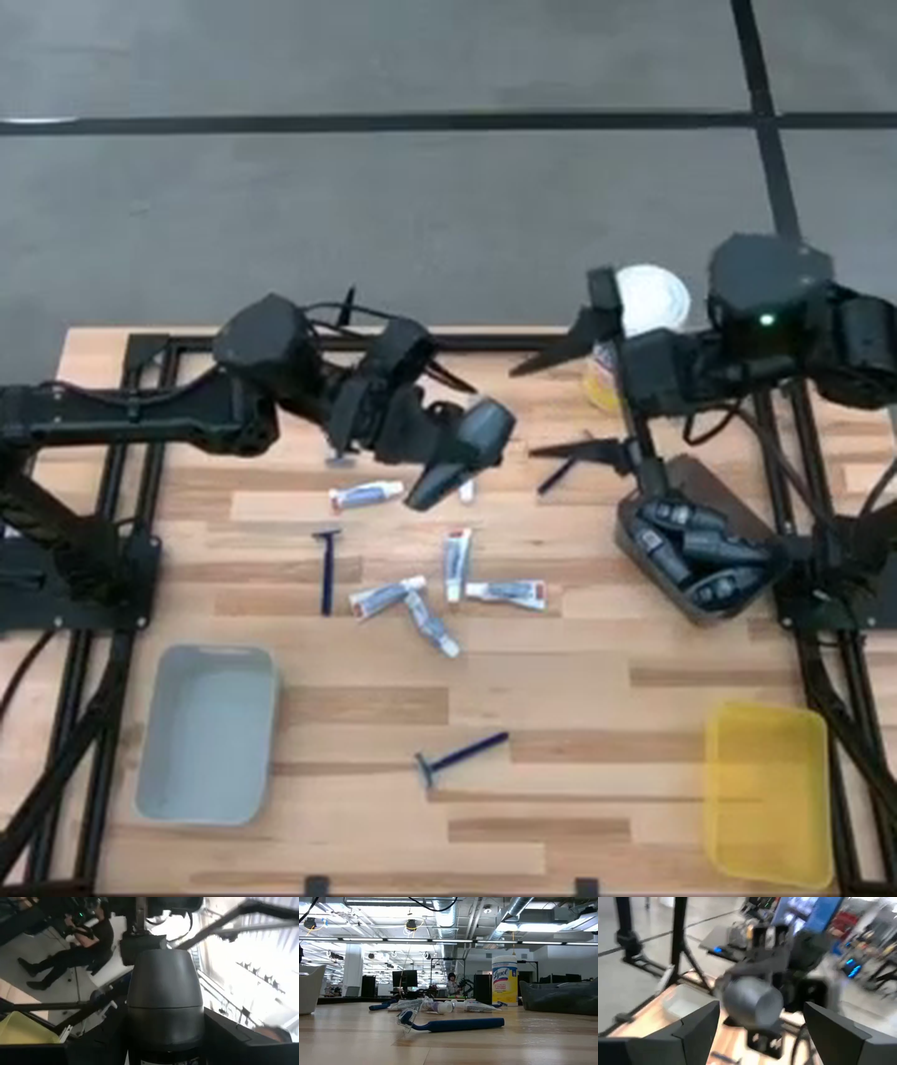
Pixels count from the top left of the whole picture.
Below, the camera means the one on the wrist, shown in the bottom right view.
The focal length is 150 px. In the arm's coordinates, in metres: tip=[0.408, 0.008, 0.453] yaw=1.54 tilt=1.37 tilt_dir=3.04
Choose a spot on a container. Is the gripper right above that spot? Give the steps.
Container: at (752, 1006)
Going straight down, the gripper lands at: (757, 1015)
Offset right in the image ≈ -0.005 m
Offset up in the image ≈ 0.006 m
Image right, in the arm's axes = (cos(yaw), sin(yaw)) = (cos(1.54), sin(1.54)) = (0.031, 1.000)
Image up, in the arm's axes = (-sin(yaw), cos(yaw)) = (-1.000, 0.031)
Move = offset right × image right + offset up × image up = -0.005 × (0.031, 1.000) + 0.006 × (-1.000, 0.031) = (-0.006, -0.005) m
Target = tip + move = (0.408, 0.008) + (-0.006, -0.005) = (0.402, 0.003) m
Length of the move = √((-0.006)² + (-0.005)²) = 0.008 m
Lined up (within 0.02 m)? 0.008 < 0.02, so yes
